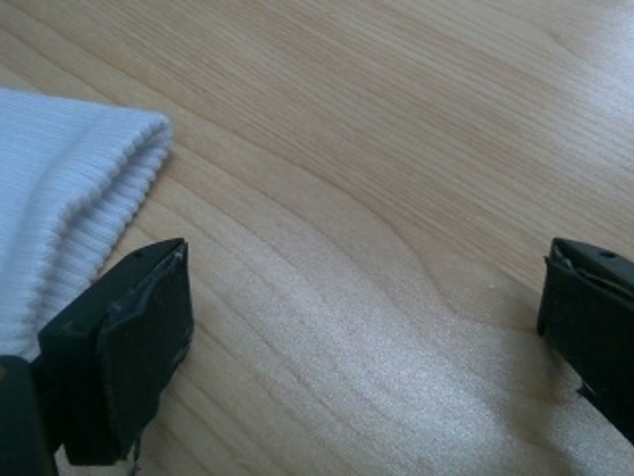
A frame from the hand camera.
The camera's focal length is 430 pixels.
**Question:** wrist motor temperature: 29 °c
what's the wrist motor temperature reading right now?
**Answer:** the wrist motor is at 29 °c.

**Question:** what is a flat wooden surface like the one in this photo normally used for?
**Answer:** putting things on

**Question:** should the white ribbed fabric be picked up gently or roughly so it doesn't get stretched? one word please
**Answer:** gently

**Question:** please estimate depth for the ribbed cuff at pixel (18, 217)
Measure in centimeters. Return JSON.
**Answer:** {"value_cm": 11.1}

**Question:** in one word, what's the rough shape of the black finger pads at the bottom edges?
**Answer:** blocky

